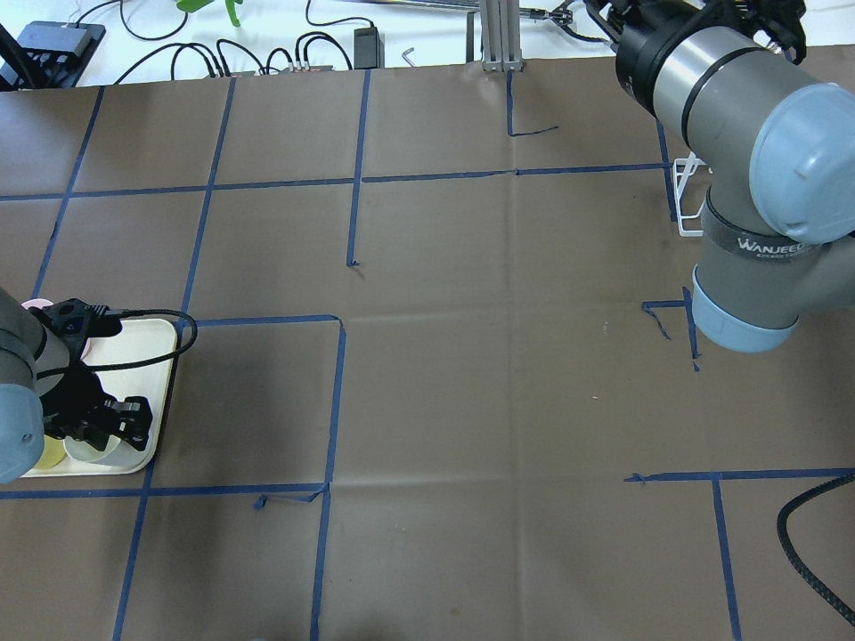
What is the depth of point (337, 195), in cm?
98.3
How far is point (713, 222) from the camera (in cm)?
40.3
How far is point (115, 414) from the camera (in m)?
0.691
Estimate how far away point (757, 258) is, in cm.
39.1
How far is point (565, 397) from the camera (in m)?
0.827
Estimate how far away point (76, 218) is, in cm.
99.5
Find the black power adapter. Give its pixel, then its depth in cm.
(369, 49), 120.0 cm
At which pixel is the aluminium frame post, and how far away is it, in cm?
(500, 20), 97.6 cm
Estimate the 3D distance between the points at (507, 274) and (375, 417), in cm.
27.6
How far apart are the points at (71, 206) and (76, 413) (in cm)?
52.0
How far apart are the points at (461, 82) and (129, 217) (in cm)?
58.3
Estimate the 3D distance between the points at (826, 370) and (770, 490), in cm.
18.5
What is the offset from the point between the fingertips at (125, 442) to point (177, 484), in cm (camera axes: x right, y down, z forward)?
4.3, 6.2, 4.2
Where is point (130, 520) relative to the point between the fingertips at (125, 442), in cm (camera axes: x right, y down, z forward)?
-1.2, 10.5, 3.1
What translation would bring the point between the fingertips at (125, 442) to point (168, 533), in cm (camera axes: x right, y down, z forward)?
4.5, 11.8, 1.7
